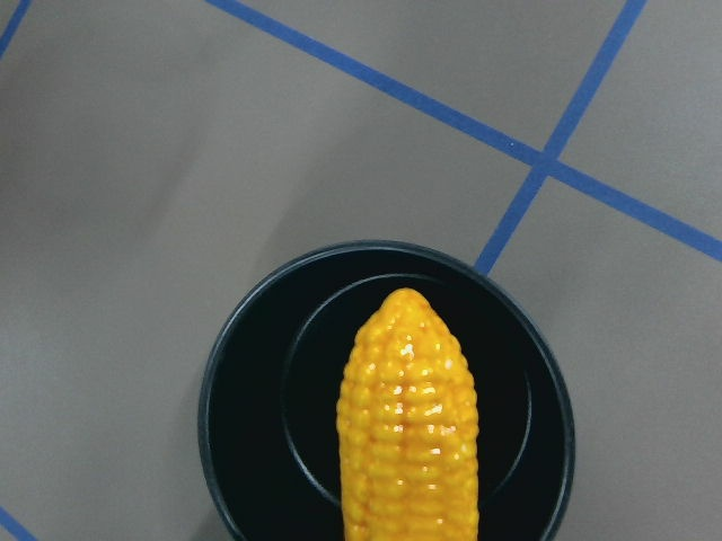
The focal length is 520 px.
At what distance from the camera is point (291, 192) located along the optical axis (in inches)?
13.45

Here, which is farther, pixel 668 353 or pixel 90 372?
pixel 90 372

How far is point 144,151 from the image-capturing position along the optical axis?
369 mm

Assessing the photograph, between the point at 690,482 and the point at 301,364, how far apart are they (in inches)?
8.95

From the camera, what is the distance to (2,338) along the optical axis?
1.266 feet

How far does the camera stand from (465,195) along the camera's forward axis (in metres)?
0.316

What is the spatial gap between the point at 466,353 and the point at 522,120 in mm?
143

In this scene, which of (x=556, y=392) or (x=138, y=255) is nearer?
(x=556, y=392)

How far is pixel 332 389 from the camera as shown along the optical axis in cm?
32.2

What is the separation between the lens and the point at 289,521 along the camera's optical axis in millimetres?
288

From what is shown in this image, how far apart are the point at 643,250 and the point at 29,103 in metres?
0.438

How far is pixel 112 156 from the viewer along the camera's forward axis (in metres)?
0.374

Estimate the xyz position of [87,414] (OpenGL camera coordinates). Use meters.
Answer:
(-0.193, -0.103, -0.366)

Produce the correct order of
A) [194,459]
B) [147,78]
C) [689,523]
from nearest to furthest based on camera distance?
[689,523] < [194,459] < [147,78]

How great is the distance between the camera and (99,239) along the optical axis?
37.2cm

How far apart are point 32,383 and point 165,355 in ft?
0.365

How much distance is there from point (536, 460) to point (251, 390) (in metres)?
0.160

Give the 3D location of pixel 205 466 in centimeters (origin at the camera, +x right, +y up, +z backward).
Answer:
(-7.5, -9.6, -25.2)

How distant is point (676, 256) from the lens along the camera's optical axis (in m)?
0.288

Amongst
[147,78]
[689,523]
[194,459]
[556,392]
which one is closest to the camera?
[556,392]

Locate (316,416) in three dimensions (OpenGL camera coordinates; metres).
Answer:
(-0.028, -0.092, -0.323)

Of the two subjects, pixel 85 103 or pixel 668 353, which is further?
pixel 85 103

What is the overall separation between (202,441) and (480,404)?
6.13 inches
